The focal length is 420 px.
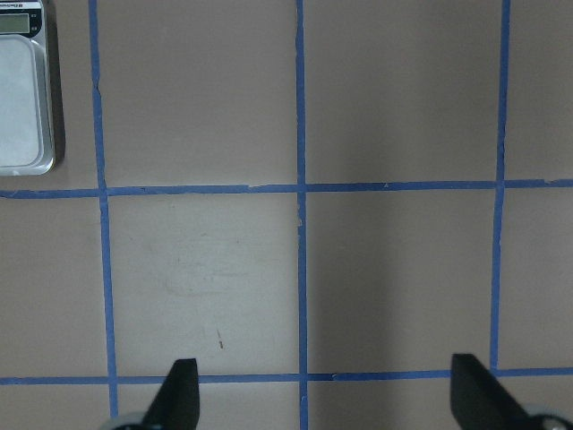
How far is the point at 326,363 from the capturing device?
1.709 ft

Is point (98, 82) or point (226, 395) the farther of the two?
point (226, 395)

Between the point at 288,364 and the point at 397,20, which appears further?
the point at 288,364

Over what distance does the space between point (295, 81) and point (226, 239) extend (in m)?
0.20

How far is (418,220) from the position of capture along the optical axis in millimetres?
505

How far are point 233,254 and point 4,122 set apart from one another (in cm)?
29.2

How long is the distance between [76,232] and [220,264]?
0.18 meters

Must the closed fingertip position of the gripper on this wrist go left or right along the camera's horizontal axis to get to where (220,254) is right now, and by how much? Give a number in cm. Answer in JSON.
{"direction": "left", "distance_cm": 9.6}

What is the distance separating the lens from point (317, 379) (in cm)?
52.3

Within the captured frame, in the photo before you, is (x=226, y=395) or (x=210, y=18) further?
(x=226, y=395)

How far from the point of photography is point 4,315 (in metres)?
0.51

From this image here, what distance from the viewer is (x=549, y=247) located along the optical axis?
0.51 metres

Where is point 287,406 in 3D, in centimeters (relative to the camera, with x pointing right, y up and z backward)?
(-0.1, -24.0, -52.6)

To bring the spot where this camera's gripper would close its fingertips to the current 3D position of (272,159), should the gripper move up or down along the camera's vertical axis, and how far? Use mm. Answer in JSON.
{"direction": "up", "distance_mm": 126}

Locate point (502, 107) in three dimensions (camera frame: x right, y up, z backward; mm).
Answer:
(255, 131, -494)

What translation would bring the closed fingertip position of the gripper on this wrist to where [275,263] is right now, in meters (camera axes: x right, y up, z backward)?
(-0.029, 0.000, -0.349)

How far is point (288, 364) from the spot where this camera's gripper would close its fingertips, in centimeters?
38.3

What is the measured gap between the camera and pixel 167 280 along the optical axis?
51.1cm

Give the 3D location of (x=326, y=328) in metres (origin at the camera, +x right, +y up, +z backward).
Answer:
(0.047, -0.139, -0.517)

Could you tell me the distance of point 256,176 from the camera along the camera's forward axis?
50.0 centimetres

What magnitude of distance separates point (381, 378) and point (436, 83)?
1.204 feet

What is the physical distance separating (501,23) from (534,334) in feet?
1.25

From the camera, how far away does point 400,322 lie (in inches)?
20.34

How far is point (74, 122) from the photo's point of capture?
49.3 centimetres

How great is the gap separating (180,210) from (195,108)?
12.3 cm
